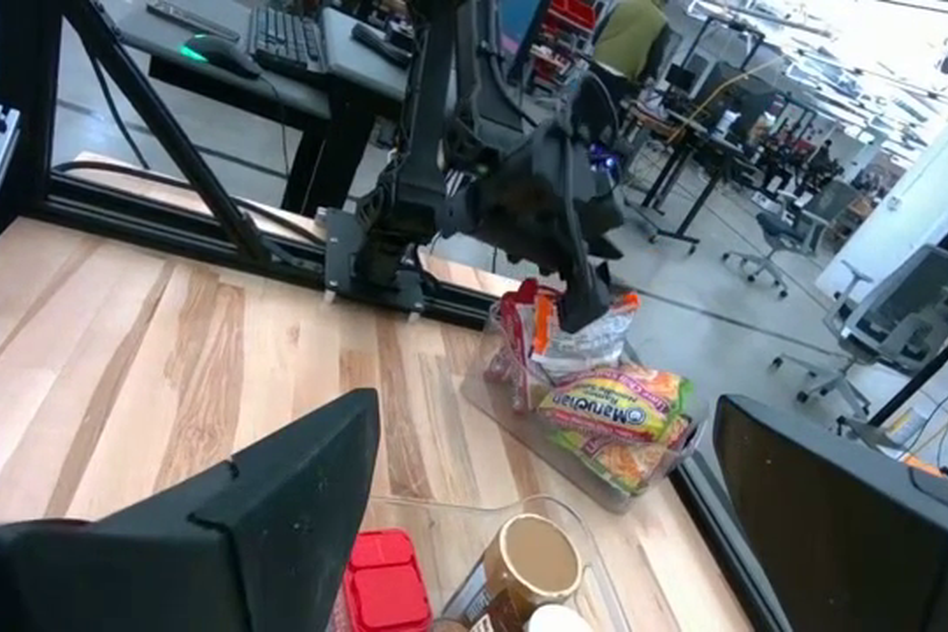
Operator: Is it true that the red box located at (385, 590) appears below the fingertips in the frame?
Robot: Yes.
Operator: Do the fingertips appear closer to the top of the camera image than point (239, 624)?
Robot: Yes.
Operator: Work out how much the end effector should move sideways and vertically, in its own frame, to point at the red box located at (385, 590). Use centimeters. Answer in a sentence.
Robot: The sideways and vertical offset from the gripper's axis to the red box located at (385, 590) is 7.4 cm to the left and 20.3 cm down.
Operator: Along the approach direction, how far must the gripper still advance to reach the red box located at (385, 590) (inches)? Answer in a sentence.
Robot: The fingertips would come level with the red box located at (385, 590) after a forward move of 6.0 in.
